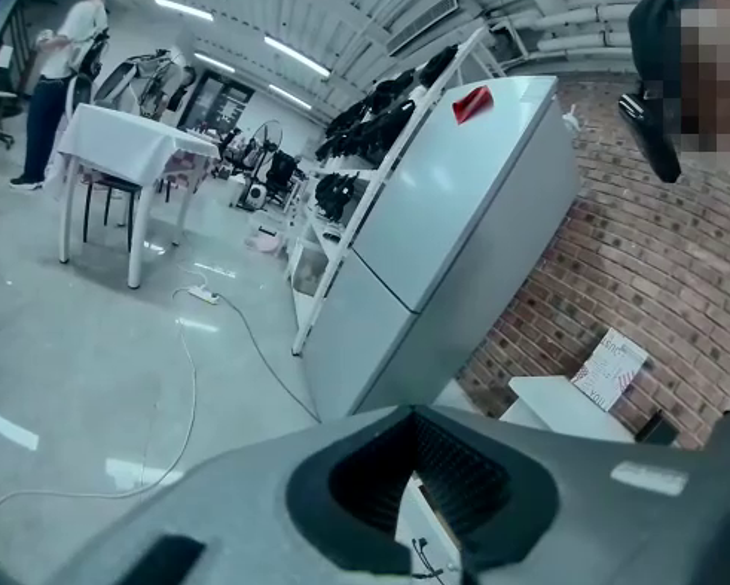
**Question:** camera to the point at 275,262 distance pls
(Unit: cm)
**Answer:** 211.3cm

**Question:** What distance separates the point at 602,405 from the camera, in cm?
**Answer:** 43.1cm

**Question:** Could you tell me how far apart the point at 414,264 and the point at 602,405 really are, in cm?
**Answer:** 79.4cm

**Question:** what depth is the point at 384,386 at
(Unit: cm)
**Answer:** 76.4cm

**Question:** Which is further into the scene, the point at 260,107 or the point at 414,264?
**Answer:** the point at 260,107

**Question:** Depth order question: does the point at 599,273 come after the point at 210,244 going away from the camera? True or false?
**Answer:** false

